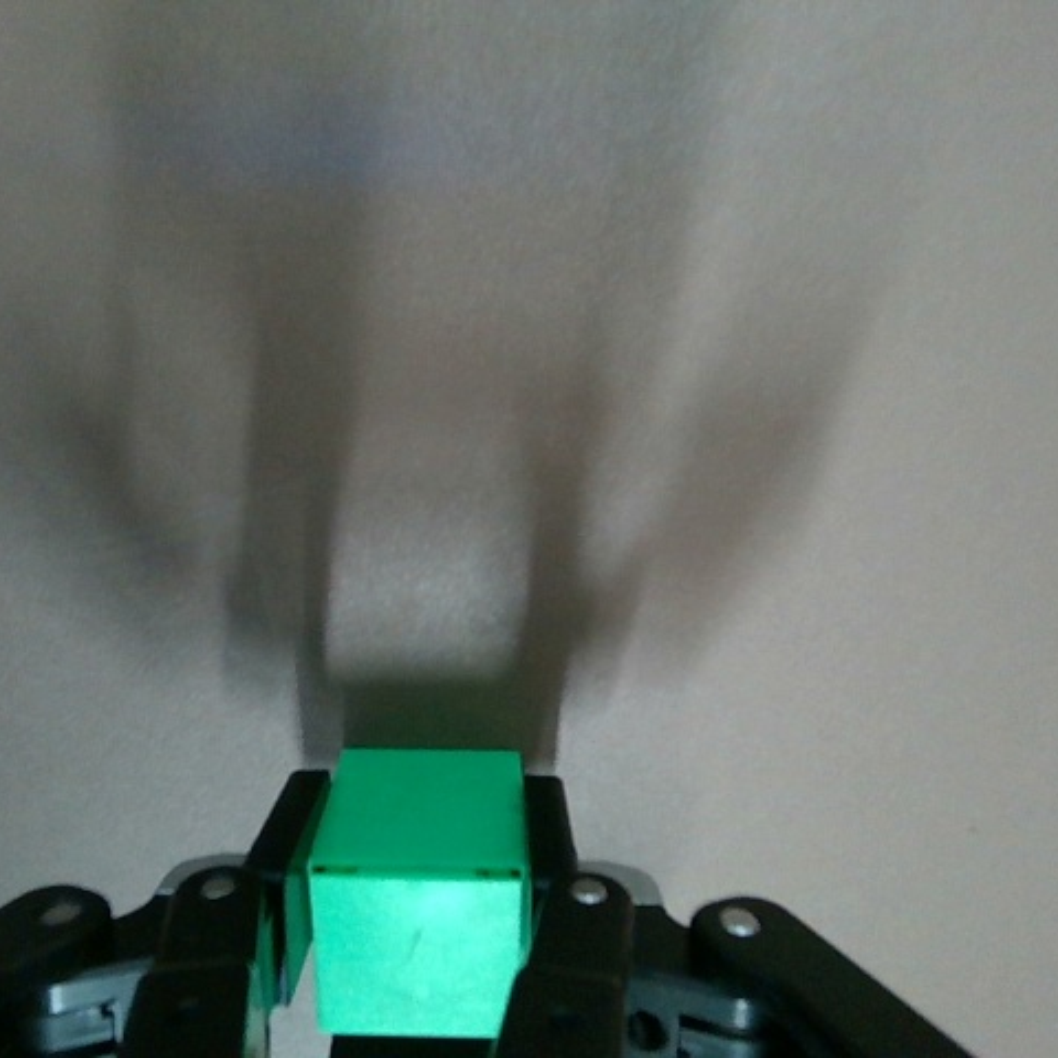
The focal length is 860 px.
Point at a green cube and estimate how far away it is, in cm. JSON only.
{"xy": [415, 920], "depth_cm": 12.3}
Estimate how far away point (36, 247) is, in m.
0.13
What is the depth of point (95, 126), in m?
0.12
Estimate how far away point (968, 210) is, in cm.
12.6
